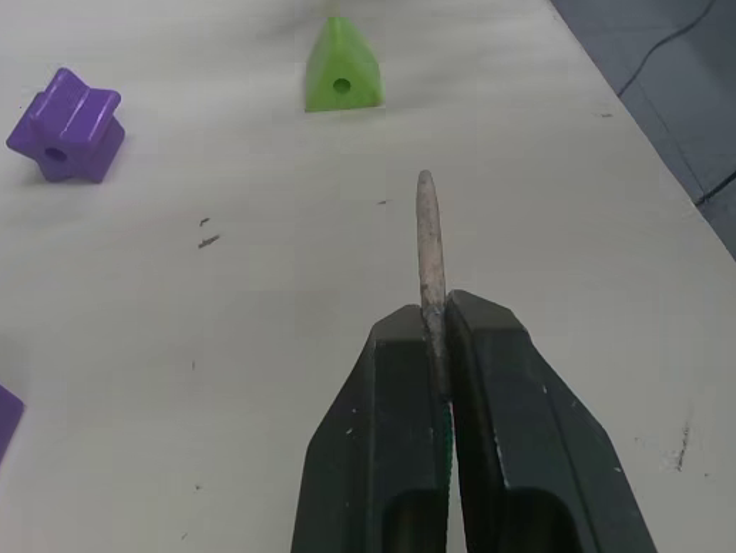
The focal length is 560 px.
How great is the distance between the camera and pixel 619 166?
0.199 m

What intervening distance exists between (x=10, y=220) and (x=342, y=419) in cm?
19.0

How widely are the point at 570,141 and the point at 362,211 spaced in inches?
3.33

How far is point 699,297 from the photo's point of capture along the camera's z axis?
0.163 meters

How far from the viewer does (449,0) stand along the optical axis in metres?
0.276

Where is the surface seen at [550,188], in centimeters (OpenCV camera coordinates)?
(6.4, -3.1, 19.4)

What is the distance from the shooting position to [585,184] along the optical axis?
19.4 centimetres

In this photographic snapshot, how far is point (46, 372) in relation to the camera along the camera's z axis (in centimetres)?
16.8

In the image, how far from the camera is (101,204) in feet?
0.681

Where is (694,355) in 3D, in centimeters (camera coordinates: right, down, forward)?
(9.0, 2.2, 15.1)

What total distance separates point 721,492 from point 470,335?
9.6 cm

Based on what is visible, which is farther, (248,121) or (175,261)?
(248,121)

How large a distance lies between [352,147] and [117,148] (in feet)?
0.309

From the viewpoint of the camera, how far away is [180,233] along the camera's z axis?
0.642 ft

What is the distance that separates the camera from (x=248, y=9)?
284mm

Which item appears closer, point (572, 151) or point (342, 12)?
point (572, 151)

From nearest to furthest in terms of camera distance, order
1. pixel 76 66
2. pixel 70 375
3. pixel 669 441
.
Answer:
pixel 669 441 → pixel 70 375 → pixel 76 66

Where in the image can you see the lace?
[427,241]
